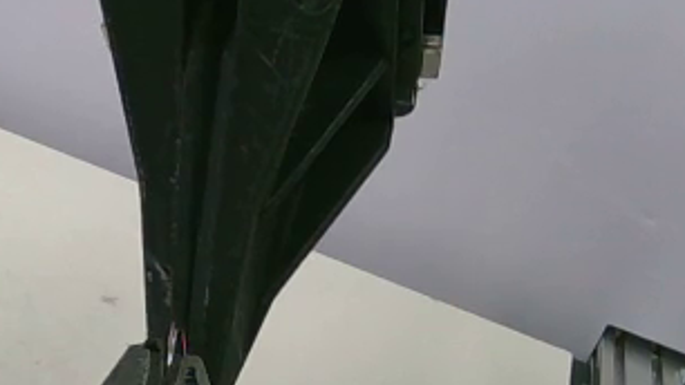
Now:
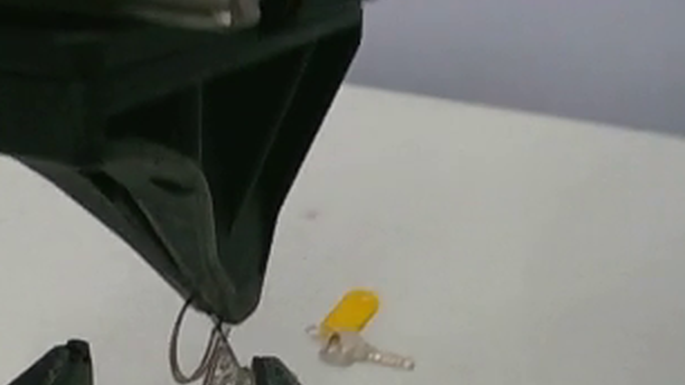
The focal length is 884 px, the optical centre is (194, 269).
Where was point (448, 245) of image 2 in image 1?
hidden
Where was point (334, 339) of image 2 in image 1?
out of view
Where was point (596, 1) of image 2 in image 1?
[385, 166]
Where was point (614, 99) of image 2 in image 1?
[381, 254]
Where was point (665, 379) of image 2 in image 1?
out of view
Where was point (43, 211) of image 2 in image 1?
out of view
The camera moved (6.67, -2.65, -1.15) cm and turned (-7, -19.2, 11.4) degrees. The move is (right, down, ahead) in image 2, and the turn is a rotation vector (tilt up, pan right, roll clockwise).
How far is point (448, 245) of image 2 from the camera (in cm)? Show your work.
Match in image 1: hidden, so can't triangulate
Estimated depth: about 57.0 cm
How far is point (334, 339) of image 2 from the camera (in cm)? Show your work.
Match in image 1: out of view, so can't triangulate
Estimated depth: about 51.5 cm
